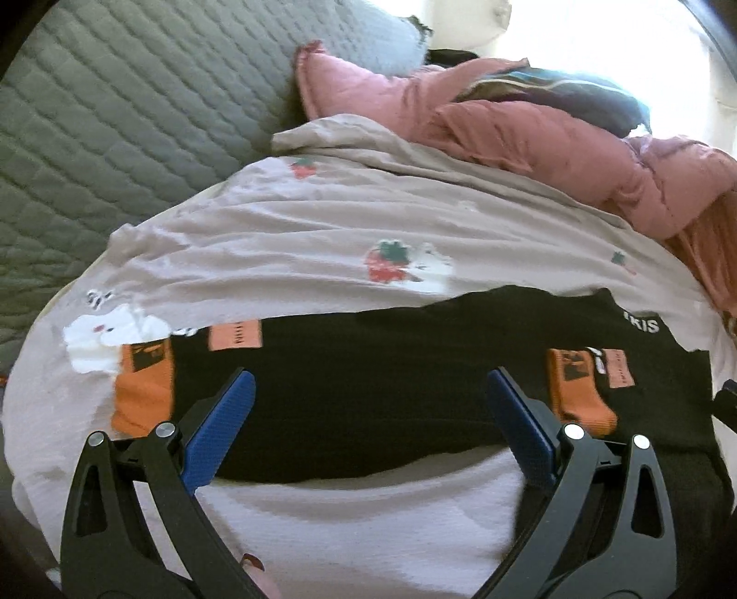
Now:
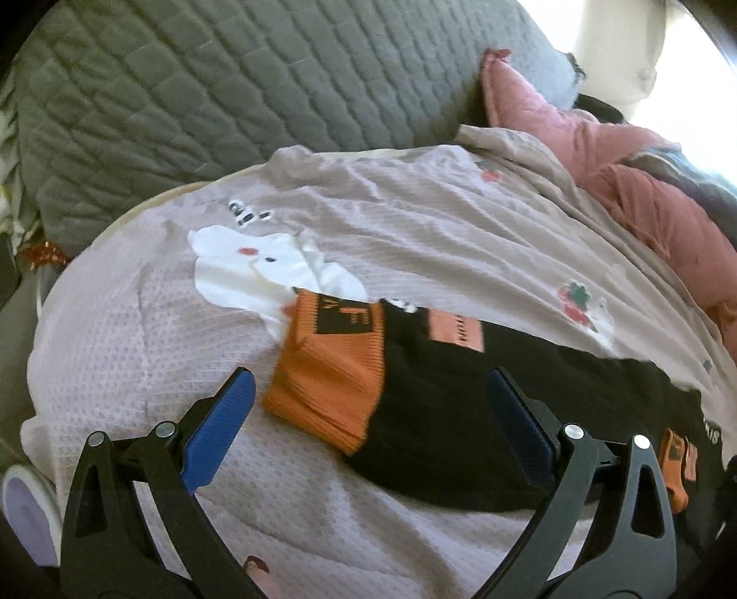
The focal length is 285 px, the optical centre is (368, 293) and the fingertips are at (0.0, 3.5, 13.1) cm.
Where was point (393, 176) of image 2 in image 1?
[193, 220]
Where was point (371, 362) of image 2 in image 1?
[165, 381]
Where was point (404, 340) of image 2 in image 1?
[186, 358]
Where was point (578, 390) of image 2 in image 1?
[384, 354]
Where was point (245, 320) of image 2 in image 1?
[99, 377]
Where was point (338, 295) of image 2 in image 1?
[149, 339]
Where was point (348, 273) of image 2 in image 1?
[158, 319]
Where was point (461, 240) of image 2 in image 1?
[250, 252]
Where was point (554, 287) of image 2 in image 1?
[361, 256]
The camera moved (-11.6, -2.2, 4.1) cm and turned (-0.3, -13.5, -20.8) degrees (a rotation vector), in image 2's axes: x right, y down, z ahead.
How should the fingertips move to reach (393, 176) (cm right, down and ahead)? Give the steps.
Same point in image 1: (193, 220)
Lens distortion: too large to triangulate
Estimated depth ≈ 27.9 cm
Right of the camera ≈ 2.6 cm
Down from the camera ≈ -12.2 cm
Offset = (right, down, depth) - fingertips = (2.6, -12.2, 27.9) - (0.0, 3.5, 13.1) = (2.6, -15.7, 14.8) cm
Between the fingers? no
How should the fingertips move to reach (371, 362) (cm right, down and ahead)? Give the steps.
Same point in image 1: (165, 381)
Lens distortion: too large to triangulate
Estimated depth ≈ 14.2 cm
Right of the camera = (x - centre x) * depth / focal length = (371 - 368) * 14.2 / 285 = 0.1 cm
Down from the camera = (y - centre y) * depth / focal length = (362 - 293) * 14.2 / 285 = 3.4 cm
Offset = (right, down, depth) - fingertips = (0.1, 3.4, 14.2) - (0.0, 3.5, 13.1) = (0.1, -0.1, 1.1) cm
Between the fingers? maybe
